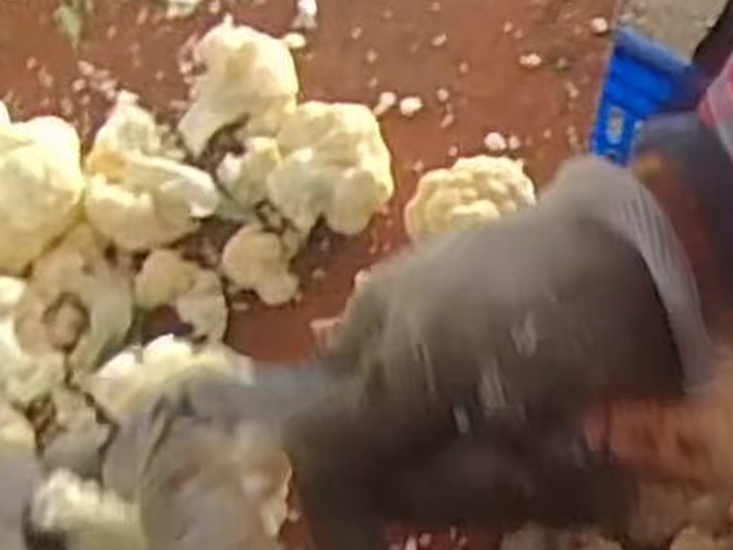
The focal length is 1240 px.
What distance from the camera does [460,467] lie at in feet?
1.04

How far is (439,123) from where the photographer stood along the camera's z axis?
1.641 feet

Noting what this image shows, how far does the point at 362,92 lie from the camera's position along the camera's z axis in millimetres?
517

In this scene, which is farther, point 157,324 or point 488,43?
point 488,43

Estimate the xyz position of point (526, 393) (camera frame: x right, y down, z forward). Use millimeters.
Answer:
(40, 30, 312)

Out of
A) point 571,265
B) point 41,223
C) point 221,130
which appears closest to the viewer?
point 571,265

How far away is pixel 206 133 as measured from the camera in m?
0.49

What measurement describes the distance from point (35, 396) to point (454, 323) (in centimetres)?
19.6

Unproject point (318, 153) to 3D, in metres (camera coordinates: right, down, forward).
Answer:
(-0.017, -0.044, 0.451)

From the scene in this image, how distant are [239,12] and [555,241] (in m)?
0.27

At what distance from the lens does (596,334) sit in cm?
31.3

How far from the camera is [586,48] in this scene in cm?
50.9

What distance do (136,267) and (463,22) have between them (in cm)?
17.3

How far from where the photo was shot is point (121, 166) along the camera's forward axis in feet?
1.56

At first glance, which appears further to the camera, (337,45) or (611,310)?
(337,45)

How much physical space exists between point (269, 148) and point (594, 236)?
7.45 inches

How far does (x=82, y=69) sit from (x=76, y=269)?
11.1 centimetres

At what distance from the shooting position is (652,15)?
1001mm

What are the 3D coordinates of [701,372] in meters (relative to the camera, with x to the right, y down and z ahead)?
(0.088, 0.026, 0.320)

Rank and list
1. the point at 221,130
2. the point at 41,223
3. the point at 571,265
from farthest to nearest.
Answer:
1. the point at 221,130
2. the point at 41,223
3. the point at 571,265

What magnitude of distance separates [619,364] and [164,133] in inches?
9.48

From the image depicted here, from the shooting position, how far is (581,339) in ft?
1.02

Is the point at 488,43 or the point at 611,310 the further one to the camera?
the point at 488,43
